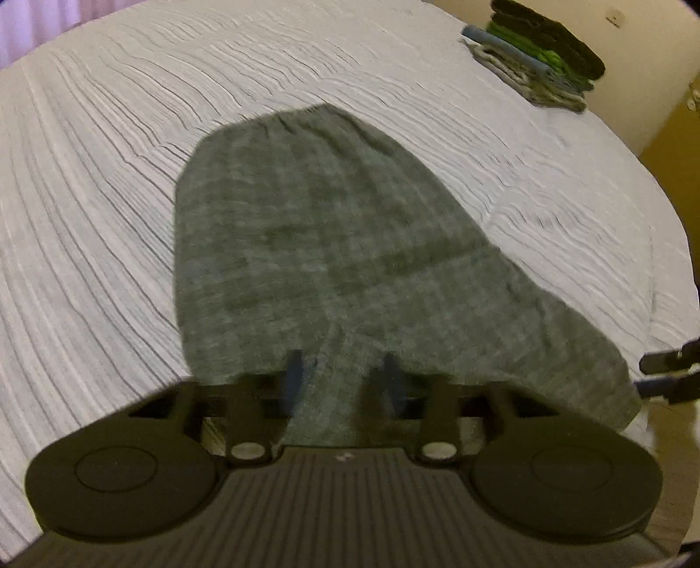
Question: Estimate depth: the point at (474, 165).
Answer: About 320 millimetres

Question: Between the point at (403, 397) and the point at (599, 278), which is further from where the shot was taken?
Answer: The point at (599, 278)

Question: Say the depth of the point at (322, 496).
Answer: About 49 millimetres

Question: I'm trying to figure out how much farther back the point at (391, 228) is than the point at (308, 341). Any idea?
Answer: About 49 millimetres

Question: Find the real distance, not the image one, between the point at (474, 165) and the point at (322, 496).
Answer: About 349 millimetres

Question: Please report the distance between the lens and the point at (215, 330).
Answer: About 165 millimetres

